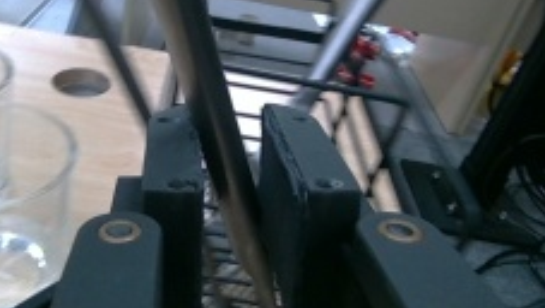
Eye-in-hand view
Query: Determine whether the spot at (126, 128) or the spot at (423, 66) is closer to the camera. Tell me briefly.
Result: I'd say the spot at (126, 128).
Query: Going by depth from the camera, is the spot at (531, 222) the nearer one relative to the spot at (51, 205)? Write 1 for yes and 0 for no.
Result: 0
Query: Give me the range from the camera to the spot at (85, 249). Tell me briefly.
Result: Depth: 0.06 m.
